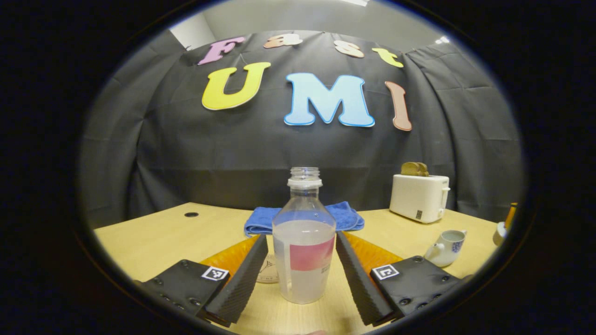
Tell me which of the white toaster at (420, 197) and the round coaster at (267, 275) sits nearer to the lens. The round coaster is closer.
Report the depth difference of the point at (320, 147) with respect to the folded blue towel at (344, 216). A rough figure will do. The gap is 12 cm.
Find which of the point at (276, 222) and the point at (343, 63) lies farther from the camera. That would be the point at (343, 63).
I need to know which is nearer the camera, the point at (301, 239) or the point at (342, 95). Going with the point at (301, 239).
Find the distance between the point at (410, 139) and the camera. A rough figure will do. I'd say 58 cm.
